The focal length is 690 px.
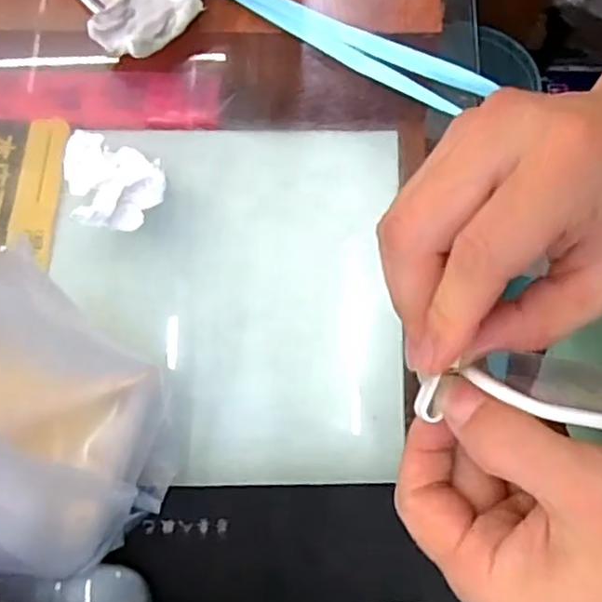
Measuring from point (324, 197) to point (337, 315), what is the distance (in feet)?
0.302

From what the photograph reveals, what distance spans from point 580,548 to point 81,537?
25.2cm

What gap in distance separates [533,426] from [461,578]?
2.18 inches

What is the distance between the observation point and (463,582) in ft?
0.746

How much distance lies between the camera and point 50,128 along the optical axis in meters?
0.525

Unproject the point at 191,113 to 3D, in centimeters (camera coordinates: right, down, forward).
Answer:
(-8.8, -15.1, 55.3)

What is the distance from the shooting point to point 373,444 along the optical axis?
451mm

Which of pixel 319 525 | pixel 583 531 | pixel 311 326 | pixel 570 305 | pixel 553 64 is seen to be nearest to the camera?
pixel 583 531

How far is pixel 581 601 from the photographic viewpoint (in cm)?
20.5

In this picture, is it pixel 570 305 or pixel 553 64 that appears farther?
pixel 553 64

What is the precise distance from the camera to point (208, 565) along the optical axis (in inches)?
15.96

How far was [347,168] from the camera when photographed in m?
0.515

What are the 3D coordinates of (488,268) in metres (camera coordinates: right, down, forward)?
(0.057, -0.010, 0.209)

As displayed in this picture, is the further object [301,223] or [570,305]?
[301,223]

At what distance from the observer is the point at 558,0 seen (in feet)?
4.291

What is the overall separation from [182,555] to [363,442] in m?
0.128

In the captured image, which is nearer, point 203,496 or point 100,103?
point 203,496

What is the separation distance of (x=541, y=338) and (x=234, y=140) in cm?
34.4

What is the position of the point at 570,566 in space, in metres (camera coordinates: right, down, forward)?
(0.080, 0.078, 0.207)

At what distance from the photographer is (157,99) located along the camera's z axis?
1.835 feet

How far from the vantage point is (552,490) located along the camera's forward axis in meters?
0.207

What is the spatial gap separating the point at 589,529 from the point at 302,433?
0.260 meters

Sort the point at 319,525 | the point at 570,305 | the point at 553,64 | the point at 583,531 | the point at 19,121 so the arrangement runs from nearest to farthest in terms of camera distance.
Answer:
the point at 583,531 → the point at 570,305 → the point at 319,525 → the point at 19,121 → the point at 553,64
